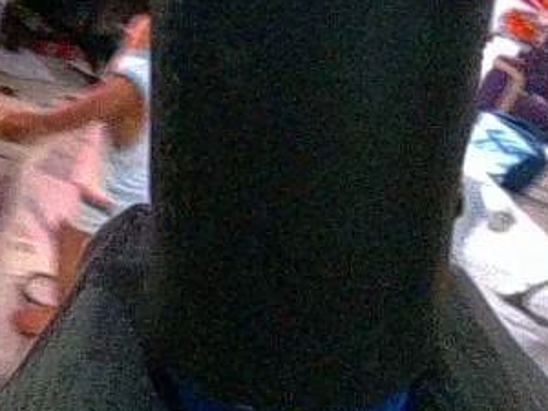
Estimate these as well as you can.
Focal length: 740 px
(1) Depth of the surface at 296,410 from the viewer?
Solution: Approx. 2.3in
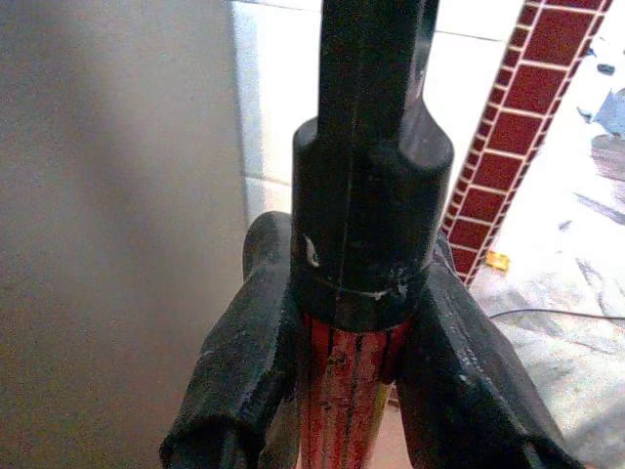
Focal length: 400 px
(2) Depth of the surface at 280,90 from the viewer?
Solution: Approx. 19.0in
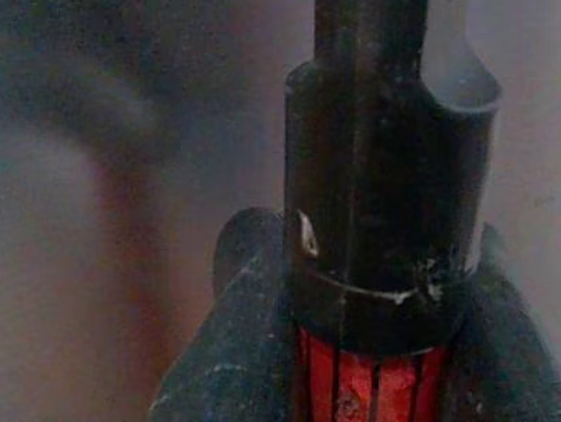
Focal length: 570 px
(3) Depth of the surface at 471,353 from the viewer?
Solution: Approx. 2.6in
